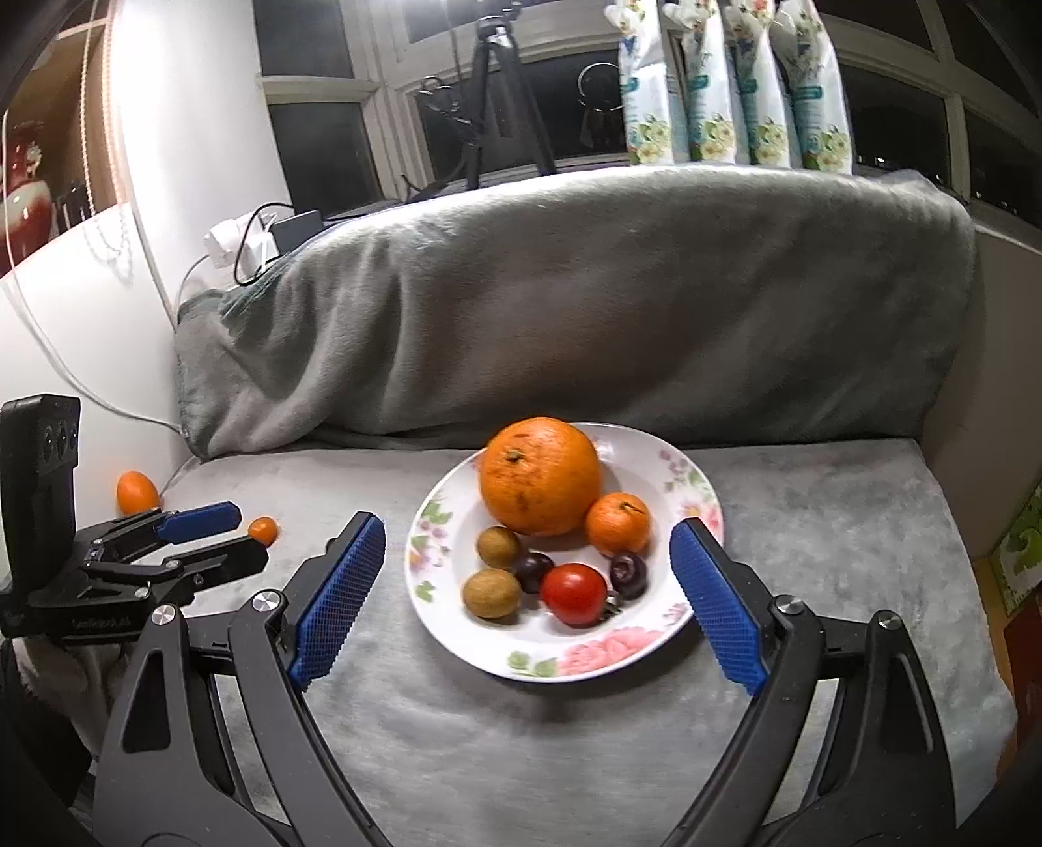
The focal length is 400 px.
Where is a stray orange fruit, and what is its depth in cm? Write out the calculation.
Location: (617, 522)
Edge pixels: (586, 528), (650, 518)
Span in the image = √((650 - 586)² + (528 - 518)²) = 65 px
Real span ≈ 3.6 cm
Distance from the camera = focal length × real span / span in the image = 400 × 3.6 / 65 = 22.2 cm
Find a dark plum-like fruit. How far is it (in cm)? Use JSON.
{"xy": [627, 571], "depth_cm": 18.9}
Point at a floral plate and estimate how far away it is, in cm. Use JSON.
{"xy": [533, 648], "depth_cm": 17.0}
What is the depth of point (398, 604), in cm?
22.4
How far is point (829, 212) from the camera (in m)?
0.164
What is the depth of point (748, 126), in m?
0.281
